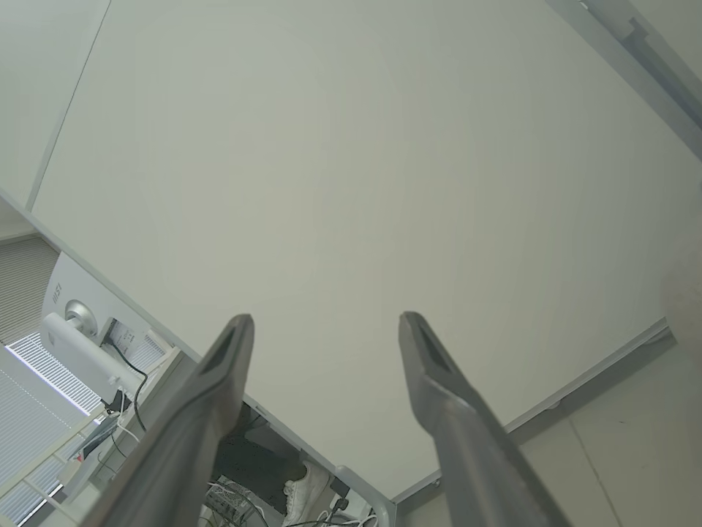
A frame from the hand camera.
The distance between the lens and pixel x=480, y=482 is 6 centimetres.
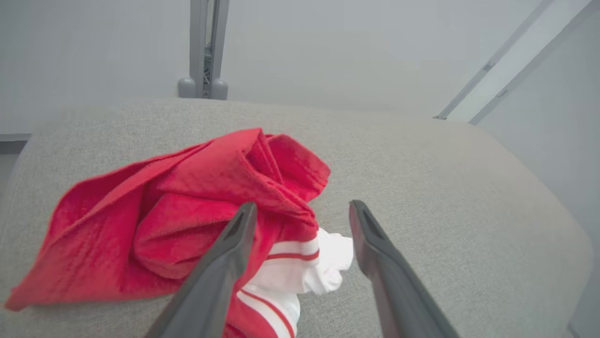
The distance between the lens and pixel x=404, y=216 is 27 centimetres.
